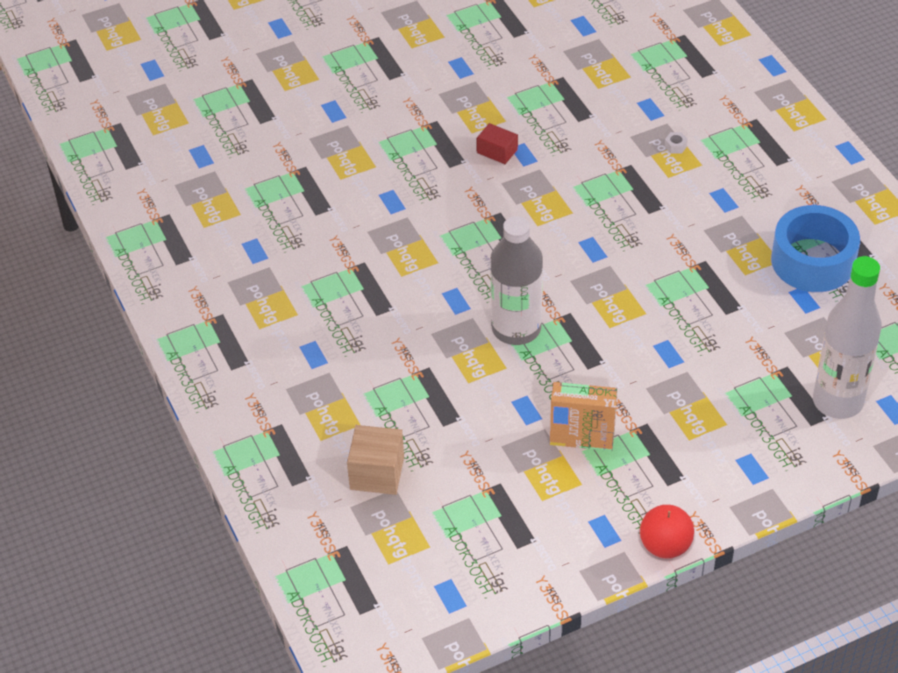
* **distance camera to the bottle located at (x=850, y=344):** 2.12 meters.
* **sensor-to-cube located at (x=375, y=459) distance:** 2.14 meters.
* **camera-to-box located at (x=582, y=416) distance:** 2.16 meters.
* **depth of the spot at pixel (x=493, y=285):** 2.25 meters.
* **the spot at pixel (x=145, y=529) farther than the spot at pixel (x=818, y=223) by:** 0.57 meters.
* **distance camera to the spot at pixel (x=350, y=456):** 2.14 meters.
